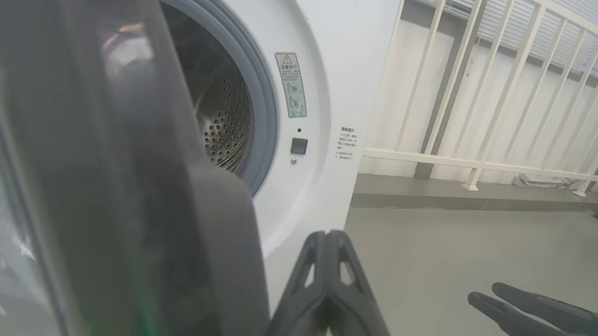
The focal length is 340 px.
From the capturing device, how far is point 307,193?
1.587ft

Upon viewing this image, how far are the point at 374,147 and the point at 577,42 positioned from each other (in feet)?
3.470

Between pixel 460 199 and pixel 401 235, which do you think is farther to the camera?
pixel 460 199

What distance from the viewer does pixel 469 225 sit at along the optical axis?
1330mm

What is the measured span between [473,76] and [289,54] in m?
1.318

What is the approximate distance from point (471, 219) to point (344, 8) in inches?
49.94

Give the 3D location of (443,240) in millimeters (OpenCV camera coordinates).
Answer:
(510, 259, 1168)

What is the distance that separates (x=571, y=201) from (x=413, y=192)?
0.971 m

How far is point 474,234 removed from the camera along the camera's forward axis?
1.263 m

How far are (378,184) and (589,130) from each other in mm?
1277

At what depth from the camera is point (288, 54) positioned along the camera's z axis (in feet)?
1.344

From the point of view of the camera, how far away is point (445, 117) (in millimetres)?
1511

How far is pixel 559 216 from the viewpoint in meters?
1.582

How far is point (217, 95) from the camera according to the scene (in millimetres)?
433

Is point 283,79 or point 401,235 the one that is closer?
point 283,79

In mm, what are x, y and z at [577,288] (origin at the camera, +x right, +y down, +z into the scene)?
(902, 394, 1006)

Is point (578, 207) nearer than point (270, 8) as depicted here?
No

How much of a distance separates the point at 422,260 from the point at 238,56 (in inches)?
34.74

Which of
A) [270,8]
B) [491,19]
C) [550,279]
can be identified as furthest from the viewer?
[491,19]

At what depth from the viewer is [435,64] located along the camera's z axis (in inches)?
55.94

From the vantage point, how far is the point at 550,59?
1.406m

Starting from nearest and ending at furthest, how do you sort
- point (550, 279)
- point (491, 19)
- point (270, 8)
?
point (270, 8) → point (550, 279) → point (491, 19)

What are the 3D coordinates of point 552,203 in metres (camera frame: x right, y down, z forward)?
(1.295, 0.184, 1.626)
